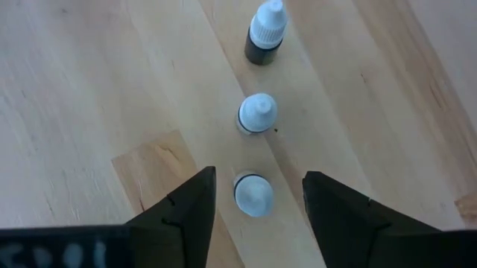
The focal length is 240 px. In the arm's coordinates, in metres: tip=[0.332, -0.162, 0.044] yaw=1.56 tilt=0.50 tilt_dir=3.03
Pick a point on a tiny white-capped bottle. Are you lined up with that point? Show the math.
Tiny white-capped bottle: pixel (252, 187)
Going straight down, the gripper lands at: (262, 178)
Gap right in the picture ≈ -0.006 m
Gap up in the picture ≈ -0.004 m
Picture right, in the arm's axes = (cos(yaw), sin(yaw)) = (cos(1.56), sin(1.56)) = (0.011, 1.000)
Picture up, in the arm's axes = (-sin(yaw), cos(yaw)) = (-1.000, 0.011)
Move = gap right * picture right + gap up * picture up = -0.006 * (0.011, 1.000) + (-0.004) * (-1.000, 0.011) = (0.004, -0.006) m
Goal = tip + move = (0.332, -0.162) + (0.004, -0.006) = (0.336, -0.168) m
Length of the move = sqrt(0.004^2 + (-0.006)^2) = 0.007 m
Lined up (within 0.02 m)? 0.007 < 0.02, so yes
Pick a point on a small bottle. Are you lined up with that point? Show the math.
Small bottle: pixel (265, 34)
Going straight down, the gripper lands at: (262, 178)
Gap right in the picture ≈ 0.001 m
Gap up in the picture ≈ 0.067 m
Picture right, in the arm's axes = (cos(yaw), sin(yaw)) = (cos(1.56), sin(1.56)) = (0.011, 1.000)
Picture up, in the arm's axes = (-sin(yaw), cos(yaw)) = (-1.000, 0.011)
Move = gap right * picture right + gap up * picture up = 0.001 * (0.011, 1.000) + 0.067 * (-1.000, 0.011) = (-0.067, 0.002) m
Goal = tip + move = (0.332, -0.162) + (-0.067, 0.002) = (0.265, -0.160) m
Length of the move = sqrt((-0.067)^2 + 0.002^2) = 0.067 m
Lined up (within 0.02 m)? 0.067 >= 0.02, so no
